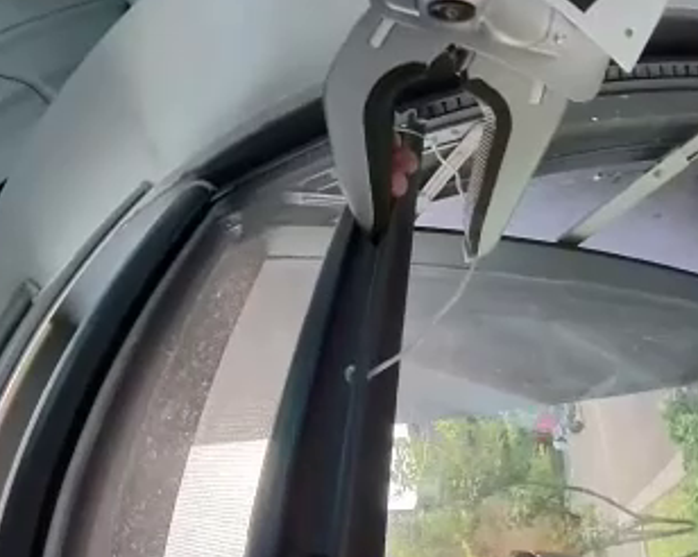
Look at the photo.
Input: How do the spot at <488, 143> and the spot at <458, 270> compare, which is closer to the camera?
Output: The spot at <488, 143>.
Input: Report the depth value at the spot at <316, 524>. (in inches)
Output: 4.0 inches.
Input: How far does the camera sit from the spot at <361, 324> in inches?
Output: 6.1 inches.
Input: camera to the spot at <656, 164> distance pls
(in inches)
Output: 12.9 inches.
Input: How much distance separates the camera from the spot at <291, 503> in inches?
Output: 4.2 inches.
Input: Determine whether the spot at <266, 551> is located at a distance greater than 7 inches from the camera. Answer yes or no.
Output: No.
